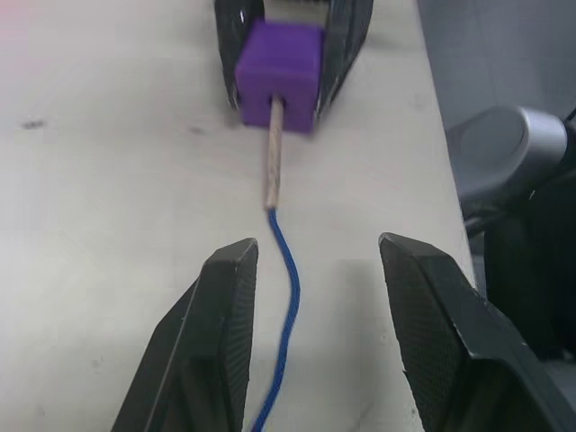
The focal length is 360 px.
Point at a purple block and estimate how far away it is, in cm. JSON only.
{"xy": [279, 63], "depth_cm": 13.4}
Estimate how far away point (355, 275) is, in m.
0.124
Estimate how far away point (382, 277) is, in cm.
12.5
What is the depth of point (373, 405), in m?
0.105
